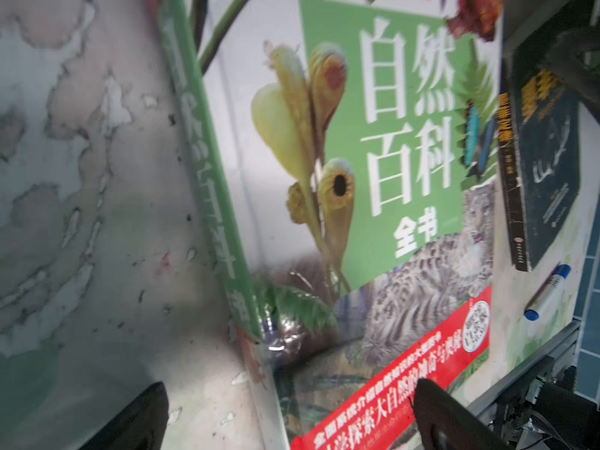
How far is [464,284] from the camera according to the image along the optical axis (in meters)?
0.163

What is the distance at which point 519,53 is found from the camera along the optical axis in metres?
0.201

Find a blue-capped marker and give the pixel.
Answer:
(547, 293)

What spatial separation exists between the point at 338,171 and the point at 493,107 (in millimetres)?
124

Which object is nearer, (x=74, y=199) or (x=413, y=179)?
(x=74, y=199)

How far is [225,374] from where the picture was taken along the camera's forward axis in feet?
0.350

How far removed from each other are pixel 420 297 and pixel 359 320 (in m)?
0.046

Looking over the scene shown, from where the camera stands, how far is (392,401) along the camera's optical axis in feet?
0.431

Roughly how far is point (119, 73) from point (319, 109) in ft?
0.211

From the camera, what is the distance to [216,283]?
0.335 ft

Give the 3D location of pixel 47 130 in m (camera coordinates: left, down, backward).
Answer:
(0.073, -0.025, -0.072)

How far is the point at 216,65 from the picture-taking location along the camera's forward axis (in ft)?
0.237

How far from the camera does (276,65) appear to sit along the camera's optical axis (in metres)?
0.081

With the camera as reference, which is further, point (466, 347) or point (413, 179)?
point (466, 347)

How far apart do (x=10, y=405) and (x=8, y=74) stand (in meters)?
0.090

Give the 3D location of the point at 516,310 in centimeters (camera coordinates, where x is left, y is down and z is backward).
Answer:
(-27.2, 10.2, -31.9)

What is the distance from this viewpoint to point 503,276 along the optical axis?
0.282 m

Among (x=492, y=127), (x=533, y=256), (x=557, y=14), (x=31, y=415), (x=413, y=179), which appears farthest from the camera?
(x=533, y=256)
